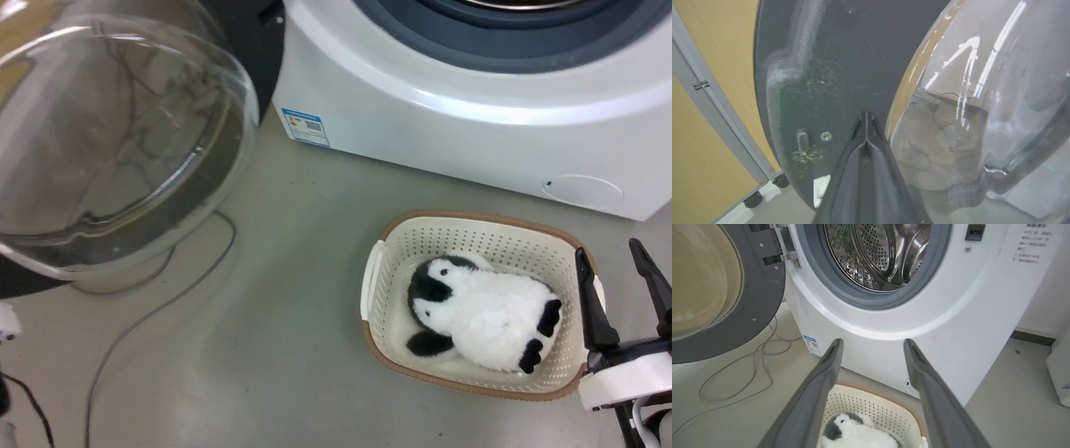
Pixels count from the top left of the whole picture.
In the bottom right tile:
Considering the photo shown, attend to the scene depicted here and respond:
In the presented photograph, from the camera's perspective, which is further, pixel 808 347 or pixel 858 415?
pixel 808 347

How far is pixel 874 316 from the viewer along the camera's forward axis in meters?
0.398

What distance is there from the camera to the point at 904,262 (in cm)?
64.1

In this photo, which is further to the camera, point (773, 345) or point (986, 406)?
point (773, 345)

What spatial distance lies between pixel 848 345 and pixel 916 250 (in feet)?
1.482

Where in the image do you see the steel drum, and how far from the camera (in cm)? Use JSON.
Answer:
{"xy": [883, 252], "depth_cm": 65.7}

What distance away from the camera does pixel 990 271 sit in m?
0.220

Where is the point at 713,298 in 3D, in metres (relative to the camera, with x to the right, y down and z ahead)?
(-0.336, -0.077, 0.314)

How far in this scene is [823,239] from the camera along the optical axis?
411mm

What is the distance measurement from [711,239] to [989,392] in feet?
2.810

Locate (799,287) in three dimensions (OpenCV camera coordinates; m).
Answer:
(-0.213, -0.140, 0.453)

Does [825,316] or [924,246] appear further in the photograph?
[924,246]

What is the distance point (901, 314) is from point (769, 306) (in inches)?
14.15

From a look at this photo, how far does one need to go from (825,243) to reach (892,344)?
1.102 feet

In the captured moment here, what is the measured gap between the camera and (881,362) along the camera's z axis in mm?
469

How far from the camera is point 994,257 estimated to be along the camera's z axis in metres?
0.210

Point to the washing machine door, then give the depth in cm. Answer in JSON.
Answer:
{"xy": [762, 289], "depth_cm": 38.8}

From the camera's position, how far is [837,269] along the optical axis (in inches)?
17.73

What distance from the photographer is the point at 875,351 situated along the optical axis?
44.9 centimetres
